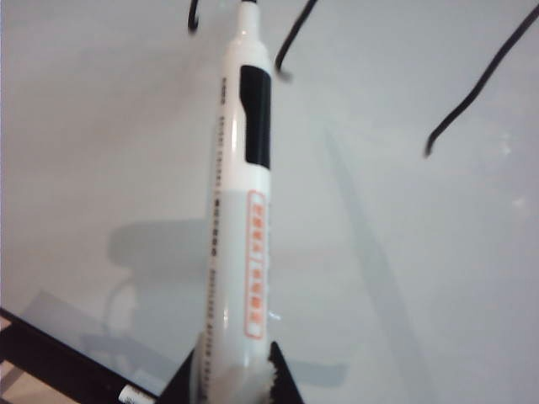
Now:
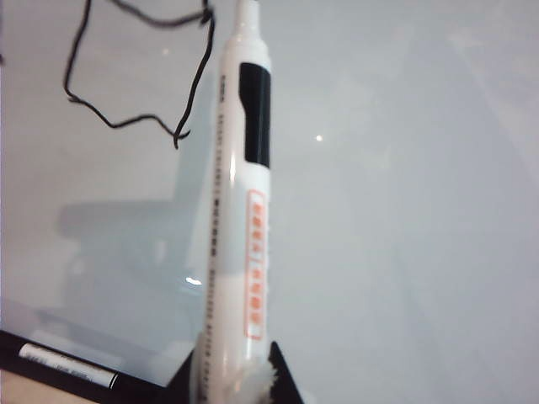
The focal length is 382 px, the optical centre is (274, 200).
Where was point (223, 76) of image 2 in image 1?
moved
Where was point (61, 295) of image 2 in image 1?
[180, 333]
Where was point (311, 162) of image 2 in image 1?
[494, 193]
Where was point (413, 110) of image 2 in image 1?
out of view
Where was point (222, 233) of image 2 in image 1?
moved
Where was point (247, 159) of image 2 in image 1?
moved
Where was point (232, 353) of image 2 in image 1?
moved
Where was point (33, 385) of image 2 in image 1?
out of view
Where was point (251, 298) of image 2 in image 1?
moved
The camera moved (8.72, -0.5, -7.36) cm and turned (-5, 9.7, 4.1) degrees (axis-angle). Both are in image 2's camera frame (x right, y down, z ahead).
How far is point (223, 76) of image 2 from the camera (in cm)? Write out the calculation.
Same point in image 1: it moved, so can't triangulate
Estimated depth ≈ 10.8 cm
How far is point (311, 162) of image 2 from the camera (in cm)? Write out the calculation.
Same point in image 1: (494, 193)
Lens distortion: small
Corrected for the turn = (494, 193) rotated by (5, -9.7, -4.1) degrees = (414, 149)
Parallax in x = 414 - 311 = 103 px
Pixels from centre = 414 - 274 = 140 px
Depth = (focal length * move right - pixels from centre * move ahead) / parallax = (382 * 8.72 - 140 * (-7.36)) / 103 = (3331.04 - (-1030.4)) / 103 = 4361.44 / 103 = 42.3 cm
